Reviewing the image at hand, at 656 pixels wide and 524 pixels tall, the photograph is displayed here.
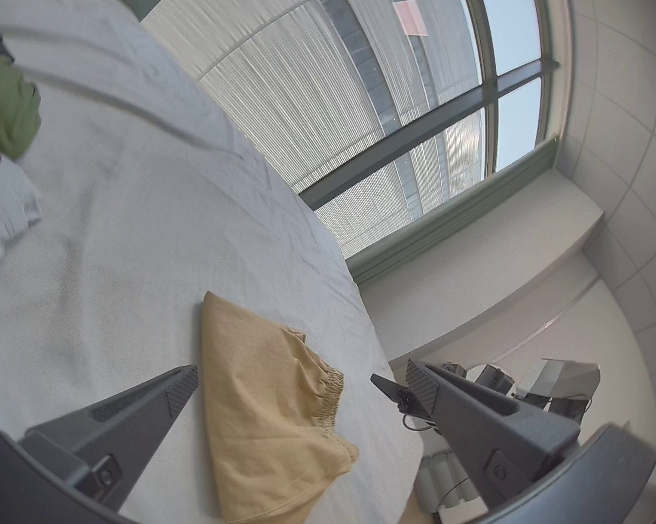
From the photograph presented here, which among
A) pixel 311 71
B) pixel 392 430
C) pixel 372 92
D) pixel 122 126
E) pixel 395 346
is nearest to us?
pixel 122 126

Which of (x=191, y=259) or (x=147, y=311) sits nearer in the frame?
(x=147, y=311)

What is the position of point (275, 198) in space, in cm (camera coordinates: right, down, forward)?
(-19.0, -23.6, 78.2)

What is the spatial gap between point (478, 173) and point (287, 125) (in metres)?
1.762

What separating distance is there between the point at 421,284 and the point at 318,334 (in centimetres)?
174.4

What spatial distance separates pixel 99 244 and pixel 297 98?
1172mm

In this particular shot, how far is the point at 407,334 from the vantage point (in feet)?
6.217

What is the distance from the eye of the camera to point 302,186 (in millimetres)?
1406

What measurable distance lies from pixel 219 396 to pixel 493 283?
2.254 m

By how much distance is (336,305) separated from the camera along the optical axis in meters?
0.766

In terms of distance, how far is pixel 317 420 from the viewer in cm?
28.8

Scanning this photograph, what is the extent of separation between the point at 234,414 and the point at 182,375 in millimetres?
131

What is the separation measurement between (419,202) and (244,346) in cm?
186.7

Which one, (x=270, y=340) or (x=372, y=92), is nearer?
(x=270, y=340)

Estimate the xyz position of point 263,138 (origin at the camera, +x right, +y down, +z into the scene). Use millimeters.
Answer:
(-334, -665, 1066)

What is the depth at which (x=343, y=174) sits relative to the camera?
139.9cm

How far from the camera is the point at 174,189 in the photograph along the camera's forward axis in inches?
11.21

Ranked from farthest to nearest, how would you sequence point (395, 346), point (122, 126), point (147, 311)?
point (395, 346), point (122, 126), point (147, 311)

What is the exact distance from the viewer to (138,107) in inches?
10.28

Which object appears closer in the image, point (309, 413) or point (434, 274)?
point (309, 413)

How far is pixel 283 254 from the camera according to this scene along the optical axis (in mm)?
571

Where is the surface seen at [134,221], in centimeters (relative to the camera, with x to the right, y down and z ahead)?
(-22.2, -4.7, 19.8)

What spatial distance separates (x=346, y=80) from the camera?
0.982 meters
